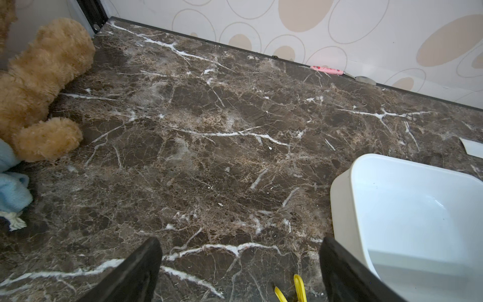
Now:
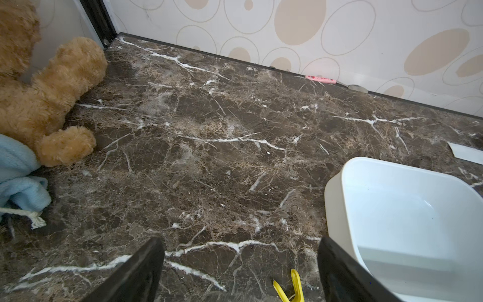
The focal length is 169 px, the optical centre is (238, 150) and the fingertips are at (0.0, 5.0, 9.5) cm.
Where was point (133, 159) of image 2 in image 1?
[124, 154]
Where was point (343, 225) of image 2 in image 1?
[352, 227]
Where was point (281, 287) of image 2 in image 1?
[283, 293]
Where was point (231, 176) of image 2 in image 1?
[230, 173]
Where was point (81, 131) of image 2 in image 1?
[65, 124]
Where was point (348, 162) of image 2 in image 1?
[358, 159]
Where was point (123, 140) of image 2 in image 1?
[113, 133]
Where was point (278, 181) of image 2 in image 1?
[281, 179]
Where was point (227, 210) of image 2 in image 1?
[226, 210]
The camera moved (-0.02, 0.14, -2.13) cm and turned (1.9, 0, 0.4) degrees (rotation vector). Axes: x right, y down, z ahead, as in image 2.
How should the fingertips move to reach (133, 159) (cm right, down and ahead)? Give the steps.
Same point in image 1: (124, 154)
Lens distortion: small
Without the rotation = (124, 154) rotated by (-1.9, 0, -0.4) degrees = (124, 160)
Shift in x = 124 - 133 = -9 px, too small to triangulate
Estimated depth ~ 26.3 cm
Right of the camera = (x - centre x) * depth / focal length = (133 - 238) * 26.3 / 169 = -16.3 cm
Down from the camera = (y - centre y) * depth / focal length = (159 - 150) * 26.3 / 169 = 1.4 cm
From the fingertips = (right, down, depth) - fingertips = (-16.3, 1.4, 26.3) - (0.0, 5.0, 9.5) = (-16.3, -3.6, 16.8) cm
Between the fingers? no
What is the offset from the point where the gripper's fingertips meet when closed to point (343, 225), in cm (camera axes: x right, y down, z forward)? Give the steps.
Same point in image 1: (352, 227)
Lens distortion: small
Without the rotation = (352, 227) rotated by (-1.9, 0, -0.4) degrees = (354, 233)
Shift in x = 354 - 343 = 11 px
Pixels from centre = 354 - 238 = 116 px
Depth = (focal length * move right - pixels from centre * move ahead) / shift = (169 * (-0.02) - 116 * (-2.13)) / 11 = (-3.38 - (-247.08)) / 11 = 243.7 / 11 = 22.2 cm
Right of the camera ~ 13.8 cm
Down from the camera ~ 9.2 cm
From the fingertips = (right, down, depth) - fingertips = (13.8, 9.2, 22.2) - (0.0, 5.0, 9.5) = (13.8, 4.2, 12.7) cm
Between the fingers? no
